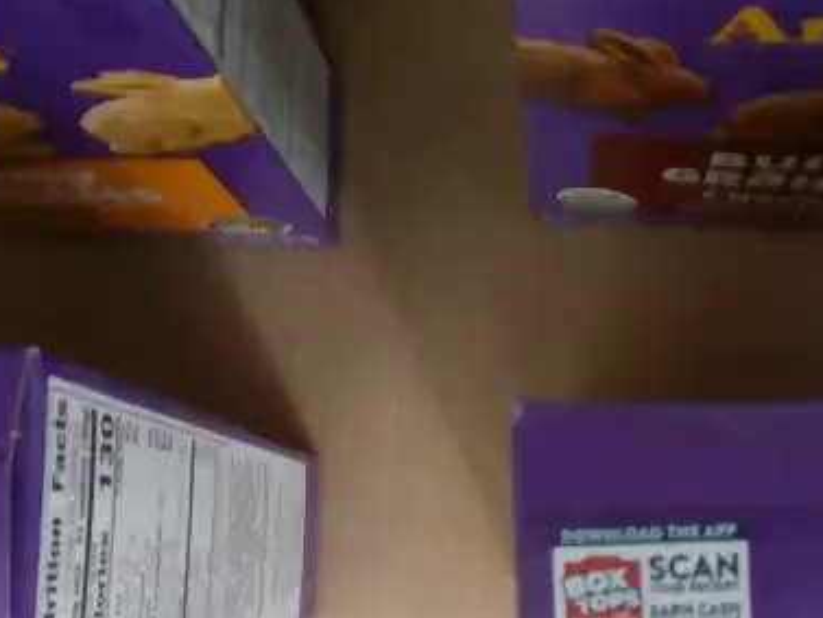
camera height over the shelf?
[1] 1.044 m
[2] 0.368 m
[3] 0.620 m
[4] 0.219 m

[2]

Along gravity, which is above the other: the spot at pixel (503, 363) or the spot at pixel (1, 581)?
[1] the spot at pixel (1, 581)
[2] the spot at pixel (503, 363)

[1]

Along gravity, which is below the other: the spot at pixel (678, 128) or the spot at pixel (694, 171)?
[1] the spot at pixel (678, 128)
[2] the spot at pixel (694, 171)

[2]

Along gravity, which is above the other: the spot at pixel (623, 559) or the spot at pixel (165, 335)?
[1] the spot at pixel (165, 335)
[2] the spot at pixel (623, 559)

[2]

